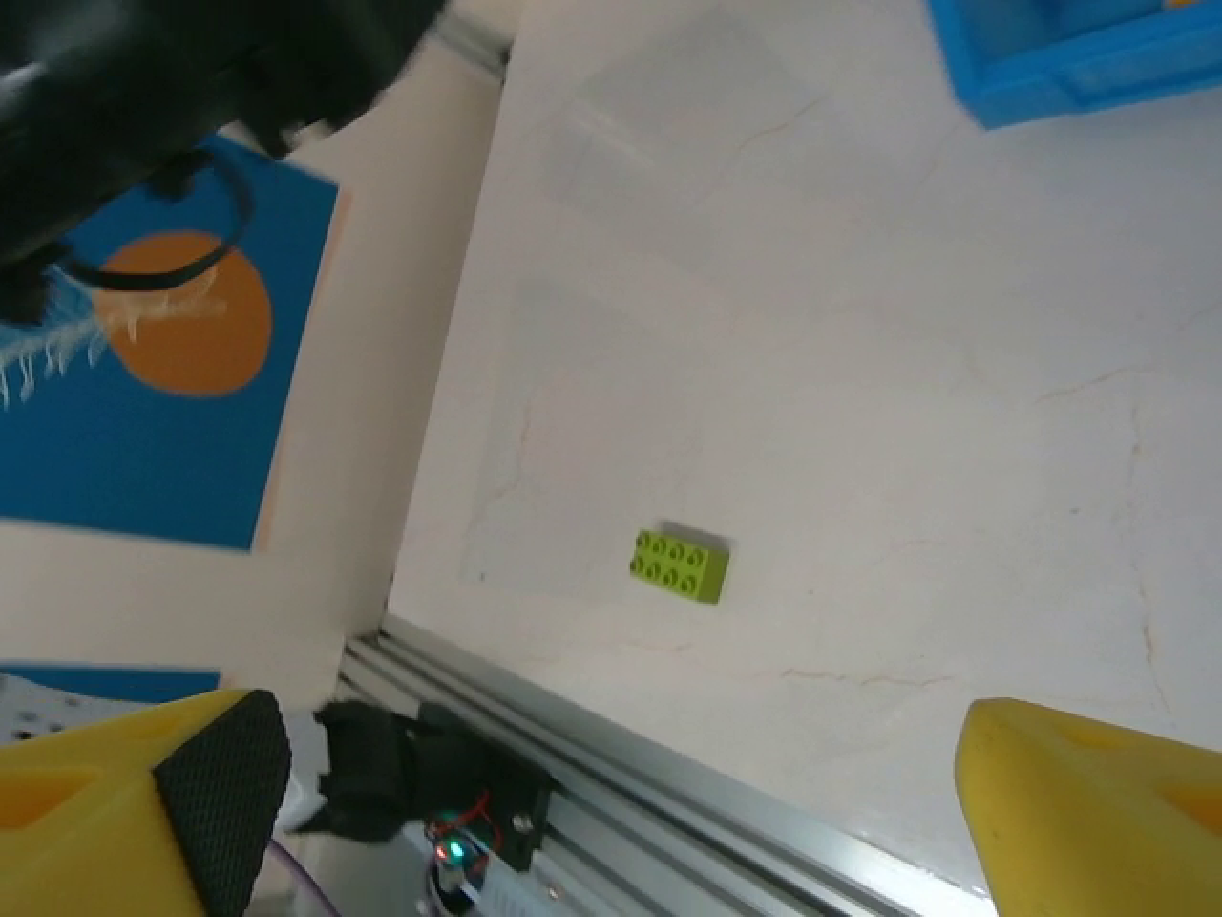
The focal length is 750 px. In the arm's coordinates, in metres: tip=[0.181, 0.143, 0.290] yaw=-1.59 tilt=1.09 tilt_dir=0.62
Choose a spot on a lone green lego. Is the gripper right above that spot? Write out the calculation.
Lone green lego: pixel (680, 566)
Spot straight below the gripper: (1202, 723)
Offset right in the image: about -0.239 m
Offset up in the image: about 0.087 m
Image right, in the arm's axes = (cos(yaw), sin(yaw)) = (cos(-1.59), sin(-1.59)) = (-0.019, -1.000)
Image up, in the arm's axes = (-sin(yaw), cos(yaw)) = (1.000, -0.019)
Move = offset right * image right + offset up * image up = -0.239 * (-0.019, -1.000) + 0.087 * (1.000, -0.019) = (0.092, 0.237) m
Goal = tip + move = (0.181, 0.143) + (0.092, 0.237) = (0.273, 0.380) m
Length of the move = sqrt(0.092^2 + 0.237^2) = 0.254 m
Lined up (within 0.02 m)? 0.254 >= 0.02, so no
